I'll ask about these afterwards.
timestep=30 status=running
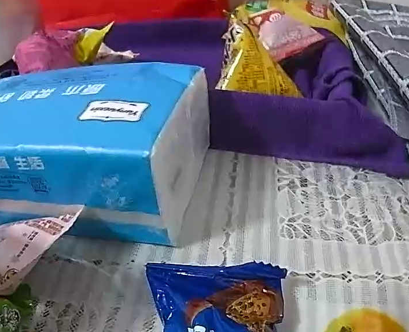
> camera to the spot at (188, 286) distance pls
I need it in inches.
4.6 inches.
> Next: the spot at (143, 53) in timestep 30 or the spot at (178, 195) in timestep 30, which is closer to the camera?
The spot at (178, 195) in timestep 30.
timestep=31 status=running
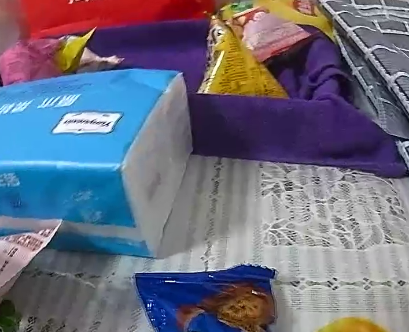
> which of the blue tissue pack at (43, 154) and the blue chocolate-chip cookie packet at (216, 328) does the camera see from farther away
The blue tissue pack.
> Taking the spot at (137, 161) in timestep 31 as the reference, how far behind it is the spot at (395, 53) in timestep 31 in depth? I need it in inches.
3.9 inches.
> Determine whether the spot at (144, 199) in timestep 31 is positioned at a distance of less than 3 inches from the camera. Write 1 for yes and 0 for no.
0
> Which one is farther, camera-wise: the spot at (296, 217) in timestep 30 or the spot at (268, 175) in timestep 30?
The spot at (268, 175) in timestep 30.
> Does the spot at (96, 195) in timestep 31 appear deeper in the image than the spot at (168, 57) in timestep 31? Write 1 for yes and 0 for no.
0
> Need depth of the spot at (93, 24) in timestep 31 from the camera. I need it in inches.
15.5 inches.
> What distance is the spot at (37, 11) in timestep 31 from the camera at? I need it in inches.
15.4 inches.
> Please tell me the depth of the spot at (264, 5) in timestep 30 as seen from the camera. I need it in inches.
15.5 inches.
